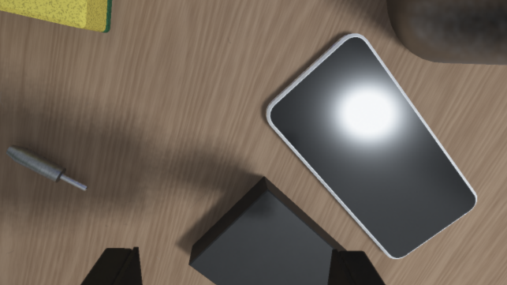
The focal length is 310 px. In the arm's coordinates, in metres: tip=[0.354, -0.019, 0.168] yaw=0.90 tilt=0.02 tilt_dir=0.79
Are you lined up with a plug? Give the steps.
Plug: pixel (42, 166)
Going straight down, the gripper lands at: (234, 192)
Gap right in the picture ≈ -0.121 m
Gap up in the picture ≈ 0.022 m
Picture right, in the arm's axes = (cos(yaw), sin(yaw)) = (cos(0.90), sin(0.90)) = (0.622, 0.783)
Picture up, in the arm's axes = (-sin(yaw), cos(yaw)) = (-0.783, 0.622)
Move = gap right × picture right + gap up × picture up = -0.121 × (0.622, 0.783) + 0.022 × (-0.783, 0.622) = (-0.092, -0.081) m
New position = tip + move = (0.354, -0.019) + (-0.092, -0.081) = (0.262, -0.100) m
Distance to move = √((-0.092)² + (-0.081)²) = 0.123 m
Lined up (within 0.02 m)? 0.123 ≥ 0.02, so no
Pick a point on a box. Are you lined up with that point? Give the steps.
Box: pixel (274, 266)
Going straight down, the gripper lands at: (234, 192)
Gap right in the picture ≈ 0.027 m
Gap up in the picture ≈ -0.044 m
Picture right, in the arm's axes = (cos(yaw), sin(yaw)) = (cos(0.90), sin(0.90)) = (0.622, 0.783)
Picture up, in the arm's axes = (-sin(yaw), cos(yaw)) = (-0.783, 0.622)
Move = gap right × picture right + gap up × picture up = 0.027 × (0.622, 0.783) + (-0.044) × (-0.783, 0.622) = (0.051, -0.006) m
New position = tip + move = (0.354, -0.019) + (0.051, -0.006) = (0.405, -0.025) m
Distance to move = √(0.051² + (-0.006)²) = 0.051 m
Lined up (within 0.02 m)? 0.051 ≥ 0.02, so no
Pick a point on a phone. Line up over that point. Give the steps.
Phone: pixel (370, 148)
Going straight down, the gripper lands at: (234, 192)
Gap right in the picture ≈ 0.088 m
Gap up in the picture ≈ 0.035 m
Picture right, in the arm's axes = (cos(yaw), sin(yaw)) = (cos(0.90), sin(0.90)) = (0.622, 0.783)
Picture up, in the arm's axes = (-sin(yaw), cos(yaw)) = (-0.783, 0.622)
Move = gap right × picture right + gap up × picture up = 0.088 × (0.622, 0.783) + 0.035 × (-0.783, 0.622) = (0.027, 0.091) m
New position = tip + move = (0.354, -0.019) + (0.027, 0.091) = (0.381, 0.072) m
Distance to move = √(0.027² + 0.091²) = 0.095 m
Lined up before the move (within 0.02 m)? 0.095 ≥ 0.02, so no
